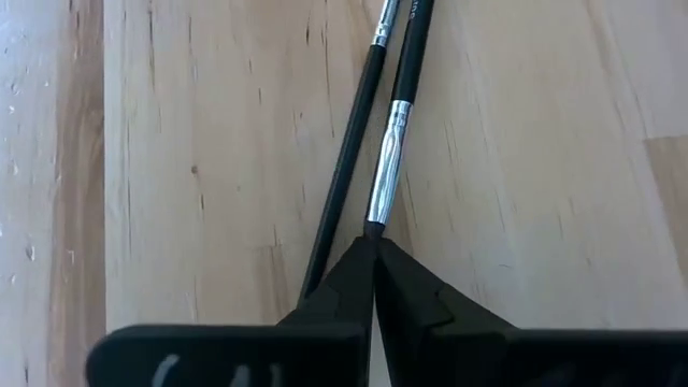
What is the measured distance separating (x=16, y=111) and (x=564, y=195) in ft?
0.561

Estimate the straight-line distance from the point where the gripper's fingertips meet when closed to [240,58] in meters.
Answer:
0.077

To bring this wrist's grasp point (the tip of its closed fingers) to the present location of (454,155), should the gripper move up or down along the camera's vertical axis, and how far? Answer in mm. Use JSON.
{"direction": "up", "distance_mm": 31}

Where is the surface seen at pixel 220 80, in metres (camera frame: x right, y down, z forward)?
(-0.040, -0.037, 0.110)

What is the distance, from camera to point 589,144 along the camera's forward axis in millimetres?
106

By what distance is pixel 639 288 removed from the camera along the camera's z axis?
99 millimetres

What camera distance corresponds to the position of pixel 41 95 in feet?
0.358

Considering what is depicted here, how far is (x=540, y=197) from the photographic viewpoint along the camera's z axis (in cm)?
10.2

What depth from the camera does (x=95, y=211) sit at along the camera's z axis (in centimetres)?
10.3

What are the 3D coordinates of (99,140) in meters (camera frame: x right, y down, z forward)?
(-0.077, -0.017, 0.107)

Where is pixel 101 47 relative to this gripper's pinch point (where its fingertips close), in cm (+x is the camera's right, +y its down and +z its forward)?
(-9.0, -6.7, 0.2)

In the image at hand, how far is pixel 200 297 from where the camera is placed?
9.9 cm

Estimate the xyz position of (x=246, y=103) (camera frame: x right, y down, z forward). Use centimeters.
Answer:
(-3.1, -2.9, 10.8)

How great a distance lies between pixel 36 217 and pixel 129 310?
0.041 metres

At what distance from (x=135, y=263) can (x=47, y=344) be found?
0.105 ft

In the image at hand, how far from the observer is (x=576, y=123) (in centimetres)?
10.7

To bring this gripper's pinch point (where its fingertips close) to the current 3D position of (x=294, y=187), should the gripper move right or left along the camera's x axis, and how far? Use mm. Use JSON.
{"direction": "left", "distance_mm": 25}

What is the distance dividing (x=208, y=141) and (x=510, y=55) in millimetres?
98

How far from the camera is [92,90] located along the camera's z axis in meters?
0.109

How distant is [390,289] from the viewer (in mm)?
81

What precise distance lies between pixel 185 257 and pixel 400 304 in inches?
2.54

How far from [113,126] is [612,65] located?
0.521ft
